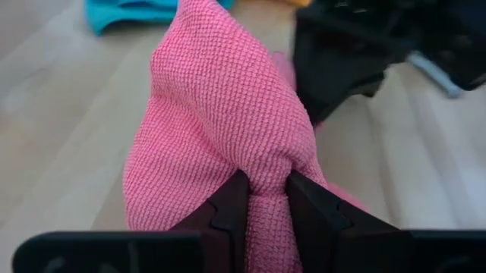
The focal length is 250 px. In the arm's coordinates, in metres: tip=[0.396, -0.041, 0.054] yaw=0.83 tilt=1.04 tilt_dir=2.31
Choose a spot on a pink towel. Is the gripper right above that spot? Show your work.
Pink towel: pixel (226, 123)
Where the gripper would land: (267, 181)
Gap right in the image ≈ -0.021 m
Gap up in the image ≈ 0.012 m
Image right, in the arm's axes = (cos(yaw), sin(yaw)) = (cos(0.83), sin(0.83)) = (0.675, 0.738)
Image up, in the arm's axes = (-sin(yaw), cos(yaw)) = (-0.738, 0.675)
Move = gap right × image right + gap up × image up = -0.021 × (0.675, 0.738) + 0.012 × (-0.738, 0.675) = (-0.023, -0.007) m
Target = tip + move = (0.396, -0.041) + (-0.023, -0.007) = (0.373, -0.048) m
Distance to move = √((-0.023)² + (-0.007)²) = 0.024 m
Lined up (within 0.02 m)? 0.024 ≥ 0.02, so no
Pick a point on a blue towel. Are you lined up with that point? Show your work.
Blue towel: pixel (107, 11)
Where the gripper would land: (267, 181)
Gap right in the image ≈ -0.150 m
Gap up in the image ≈ 0.207 m
Image right, in the arm's axes = (cos(yaw), sin(yaw)) = (cos(0.83), sin(0.83)) = (0.675, 0.738)
Image up, in the arm's axes = (-sin(yaw), cos(yaw)) = (-0.738, 0.675)
Move = gap right × image right + gap up × image up = -0.150 × (0.675, 0.738) + 0.207 × (-0.738, 0.675) = (-0.254, 0.029) m
Target = tip + move = (0.396, -0.041) + (-0.254, 0.029) = (0.142, -0.012) m
Distance to move = √((-0.254)² + 0.029²) = 0.256 m
Lined up (within 0.02 m)? 0.256 ≥ 0.02, so no
